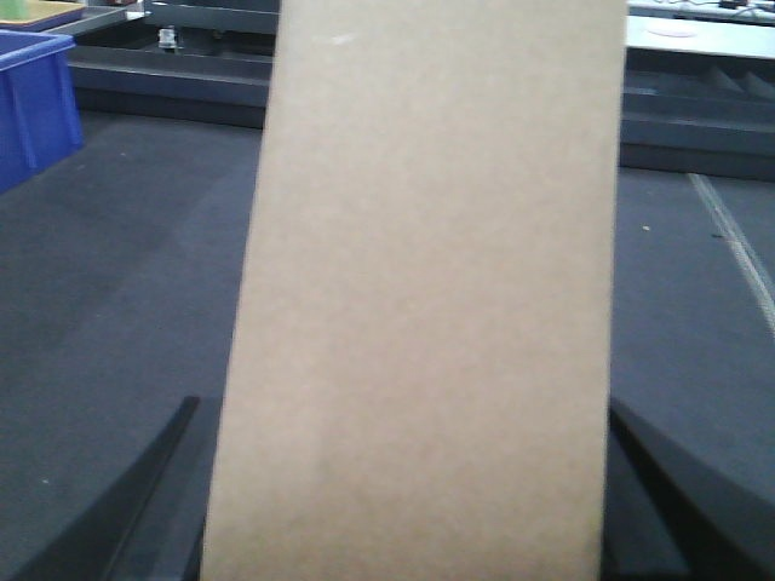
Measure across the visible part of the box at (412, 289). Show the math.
Physical span ≈ 5.1 cm
Endpoints: (241, 282), (610, 299)
Span in pixels = √((610 - 241)² + (299 - 282)²) = 369 px
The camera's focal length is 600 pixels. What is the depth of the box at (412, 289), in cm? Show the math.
Distance from the camera = focal length · physical span / span in pixels = 600 · 5.1 / 369 = 8.3 cm
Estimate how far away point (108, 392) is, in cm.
53.0
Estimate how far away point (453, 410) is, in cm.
8.1
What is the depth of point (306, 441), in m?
0.081
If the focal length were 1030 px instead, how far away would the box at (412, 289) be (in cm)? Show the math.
Distance from the camera = focal length · physical span / span in pixels = 1030 · 5.1 / 369 = 14.2 cm
